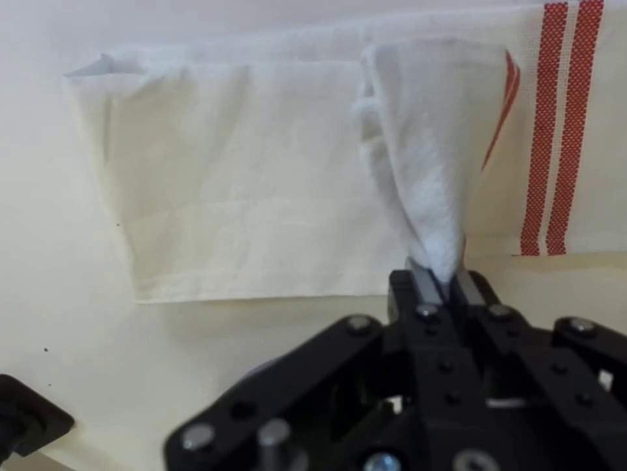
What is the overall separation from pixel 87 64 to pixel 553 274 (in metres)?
0.292

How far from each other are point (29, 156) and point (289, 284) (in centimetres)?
17.1

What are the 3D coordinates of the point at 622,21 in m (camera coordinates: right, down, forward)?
(0.139, -0.097, 0.208)

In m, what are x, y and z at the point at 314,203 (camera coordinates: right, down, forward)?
(0.001, -0.019, 0.283)

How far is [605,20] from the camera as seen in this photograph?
0.683 feet

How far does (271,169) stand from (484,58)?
14.9cm

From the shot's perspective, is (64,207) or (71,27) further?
(64,207)

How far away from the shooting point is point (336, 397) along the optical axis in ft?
0.393

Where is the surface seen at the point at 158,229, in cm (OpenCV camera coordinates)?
(-9.3, -0.3, 29.6)

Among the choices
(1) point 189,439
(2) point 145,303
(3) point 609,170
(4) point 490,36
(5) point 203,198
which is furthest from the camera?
(2) point 145,303

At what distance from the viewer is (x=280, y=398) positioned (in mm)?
95

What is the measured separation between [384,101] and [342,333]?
0.250ft

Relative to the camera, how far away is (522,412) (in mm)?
92

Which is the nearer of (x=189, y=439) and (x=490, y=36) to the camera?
(x=189, y=439)

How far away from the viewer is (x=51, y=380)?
1.352ft

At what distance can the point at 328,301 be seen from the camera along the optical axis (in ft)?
1.070

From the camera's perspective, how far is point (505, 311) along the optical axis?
0.409 ft

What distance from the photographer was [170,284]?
0.320 meters

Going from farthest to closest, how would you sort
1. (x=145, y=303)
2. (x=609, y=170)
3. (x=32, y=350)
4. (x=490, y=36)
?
(x=32, y=350)
(x=145, y=303)
(x=609, y=170)
(x=490, y=36)

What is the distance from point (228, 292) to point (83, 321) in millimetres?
121

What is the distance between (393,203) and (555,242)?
0.162 meters

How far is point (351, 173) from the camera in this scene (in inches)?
10.47

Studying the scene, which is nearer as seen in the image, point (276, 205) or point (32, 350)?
point (276, 205)
